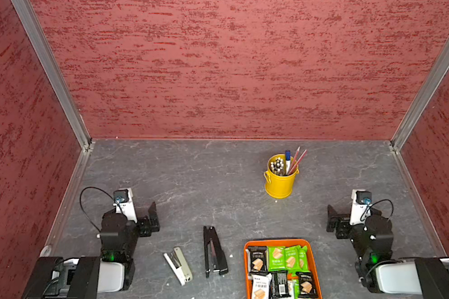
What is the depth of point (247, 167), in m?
1.158
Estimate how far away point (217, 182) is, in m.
1.115
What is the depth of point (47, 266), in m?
0.502
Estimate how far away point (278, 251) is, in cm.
92.1
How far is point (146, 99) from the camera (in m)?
1.124
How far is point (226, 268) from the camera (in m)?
0.899
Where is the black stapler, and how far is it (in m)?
(216, 259), 0.911 m
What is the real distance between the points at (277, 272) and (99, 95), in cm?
81.8
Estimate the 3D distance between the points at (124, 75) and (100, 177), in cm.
35.6
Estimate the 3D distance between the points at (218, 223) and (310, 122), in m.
0.514
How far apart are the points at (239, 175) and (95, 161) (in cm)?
51.9
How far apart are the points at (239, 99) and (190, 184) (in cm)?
33.4
